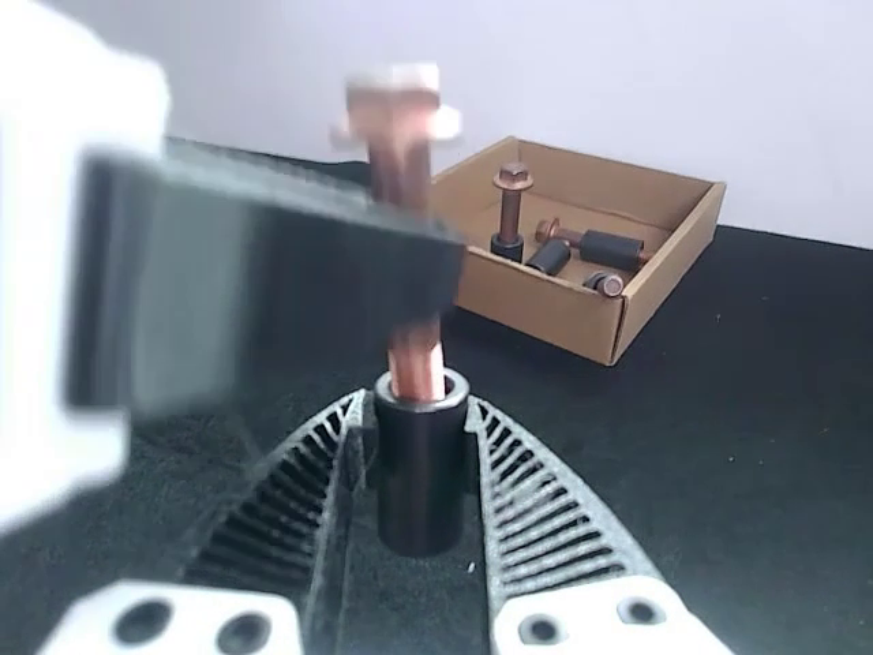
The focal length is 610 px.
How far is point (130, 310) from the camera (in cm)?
6.4
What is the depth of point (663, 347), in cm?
31.5
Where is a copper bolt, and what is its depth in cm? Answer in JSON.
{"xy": [513, 178], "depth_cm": 30.5}
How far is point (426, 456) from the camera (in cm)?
12.2
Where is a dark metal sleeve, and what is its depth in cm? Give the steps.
Pixel: (423, 437)
Edge pixels: (378, 462), (464, 462)
Apparent size = 464 - 378 = 86 px
True size: about 1.8 cm
Depth = focal length * true size / apparent size = 610 * 1.8 / 86 = 12.8 cm
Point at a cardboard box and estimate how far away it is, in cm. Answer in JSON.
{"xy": [669, 210], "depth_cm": 40.2}
